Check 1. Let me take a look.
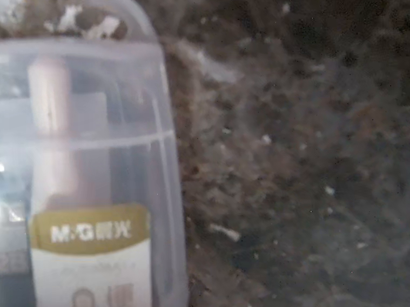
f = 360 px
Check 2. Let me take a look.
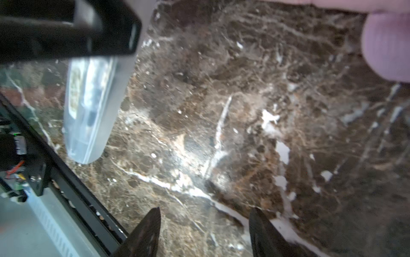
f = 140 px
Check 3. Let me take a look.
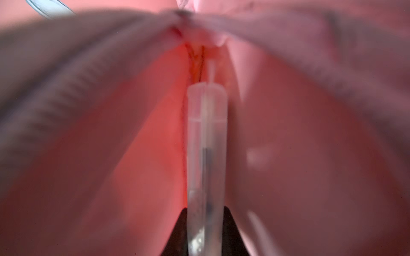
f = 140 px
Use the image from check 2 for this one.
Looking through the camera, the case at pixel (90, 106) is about 0.07 m away.
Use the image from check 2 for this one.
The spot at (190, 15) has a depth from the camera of 0.13 m.
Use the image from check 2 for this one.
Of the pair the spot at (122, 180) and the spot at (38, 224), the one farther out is the spot at (38, 224).
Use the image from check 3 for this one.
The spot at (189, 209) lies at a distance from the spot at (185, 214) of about 0.03 m.
